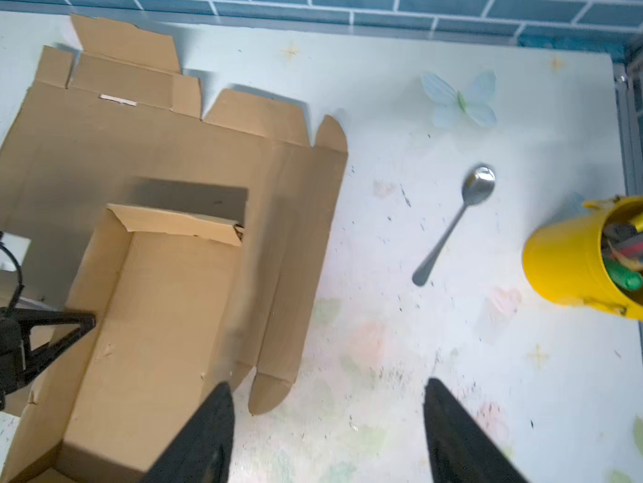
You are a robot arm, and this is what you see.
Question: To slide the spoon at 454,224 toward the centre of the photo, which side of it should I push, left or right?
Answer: right

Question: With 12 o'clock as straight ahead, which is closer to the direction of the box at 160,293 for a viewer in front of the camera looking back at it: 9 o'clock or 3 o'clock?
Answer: 3 o'clock

